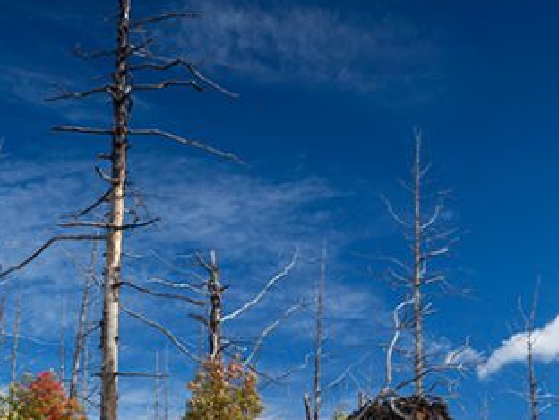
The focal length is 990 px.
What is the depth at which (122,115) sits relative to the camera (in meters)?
14.6

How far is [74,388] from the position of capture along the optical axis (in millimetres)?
22977

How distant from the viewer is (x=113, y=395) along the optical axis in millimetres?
13321

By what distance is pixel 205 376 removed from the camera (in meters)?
18.1

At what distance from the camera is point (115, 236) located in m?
14.1

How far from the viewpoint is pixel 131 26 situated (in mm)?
14995
